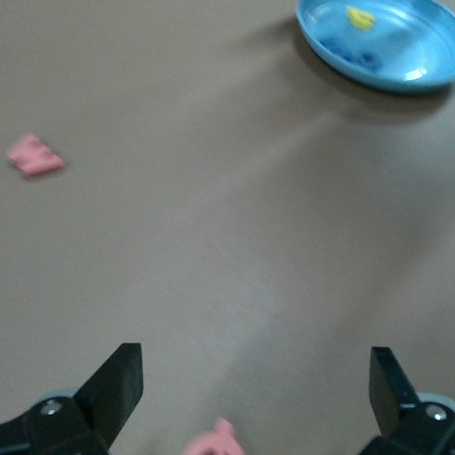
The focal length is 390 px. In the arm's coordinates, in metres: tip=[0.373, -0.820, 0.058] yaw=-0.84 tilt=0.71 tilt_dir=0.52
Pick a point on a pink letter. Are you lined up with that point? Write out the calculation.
Pink letter: pixel (214, 441)
Spot straight below the gripper: (244, 394)
Gap right in the image ~ -0.014 m
Gap up in the image ~ -0.023 m
Image right, in the arm's axes = (cos(yaw), sin(yaw)) = (cos(-0.84), sin(-0.84)) = (0.667, -0.745)
Image up, in the arm's axes = (-sin(yaw), cos(yaw)) = (0.745, 0.667)
Move = gap right * image right + gap up * image up = -0.014 * (0.667, -0.745) + (-0.023) * (0.745, 0.667) = (-0.026, -0.005) m
New position = tip + move = (0.373, -0.820) + (-0.026, -0.005) = (0.347, -0.825) m
Length of the move = sqrt((-0.026)**2 + (-0.005)**2) = 0.026 m
Lined up (within 0.02 m)? 0.026 >= 0.02, so no
